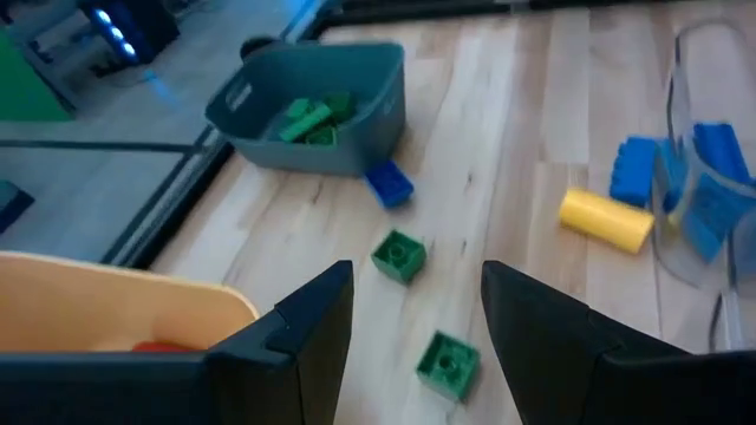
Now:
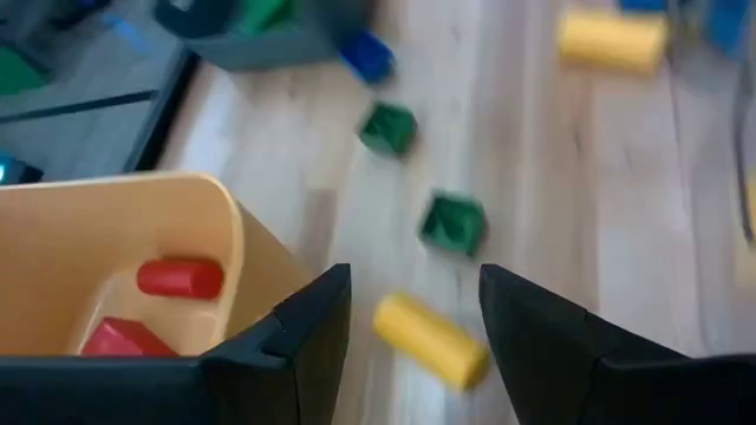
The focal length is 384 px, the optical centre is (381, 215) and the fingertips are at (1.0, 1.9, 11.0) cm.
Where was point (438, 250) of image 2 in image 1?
[432, 390]
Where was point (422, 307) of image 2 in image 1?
out of view
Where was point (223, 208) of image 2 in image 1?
[237, 315]
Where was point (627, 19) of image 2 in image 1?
[618, 203]
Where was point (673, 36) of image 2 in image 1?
[656, 226]
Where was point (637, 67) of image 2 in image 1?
[624, 244]
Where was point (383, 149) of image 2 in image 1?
[392, 274]
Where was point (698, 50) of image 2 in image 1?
[678, 245]
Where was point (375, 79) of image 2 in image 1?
[393, 206]
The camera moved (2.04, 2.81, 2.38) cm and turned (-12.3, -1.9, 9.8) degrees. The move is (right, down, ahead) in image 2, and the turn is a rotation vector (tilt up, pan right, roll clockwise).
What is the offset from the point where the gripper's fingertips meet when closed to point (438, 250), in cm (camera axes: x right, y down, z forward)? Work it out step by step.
Match in image 1: (432, 390)
Lens distortion: small
Without the rotation = (432, 390) rotated by (12.3, 1.9, -9.8) degrees = (462, 288)
Shift in y = 288 − 250 = 38 px
Pixels from centre = 288 − 215 = 73 px
Depth = (focal length × move down − pixels from centre × move ahead) / shift = (384 × 2.81 − 73 × 2.38) / 38 = (1079.04 − 173.74) / 38 = 905.3 / 38 = 23.8 cm
Right of the camera = (x − centre x) × depth / focal length = (438 − 381) × 23.8 / 384 = 3.5 cm
Down from the camera = (y − centre y) × depth / focal length = (250 − 215) × 23.8 / 384 = 2.2 cm
Offset = (right, down, depth) − fingertips = (3.5, 2.2, 23.8) − (1.0, 1.9, 11.0) = (2.5, 0.3, 12.8) cm
Between the fingers? no
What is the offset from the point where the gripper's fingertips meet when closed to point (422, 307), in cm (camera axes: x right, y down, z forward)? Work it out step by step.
Match in image 1: out of view, so can't triangulate
Depth ≈ 22.0 cm
Right of the camera = (x − centre x) × depth / focal length = (422 − 381) × 22.0 / 384 = 2.3 cm
Down from the camera = (y − centre y) × depth / focal length = (307 − 215) × 22.0 / 384 = 5.3 cm
Offset = (right, down, depth) − fingertips = (2.3, 5.3, 22.0) − (1.0, 1.9, 11.0) = (1.3, 3.4, 11.0) cm
Between the fingers? no
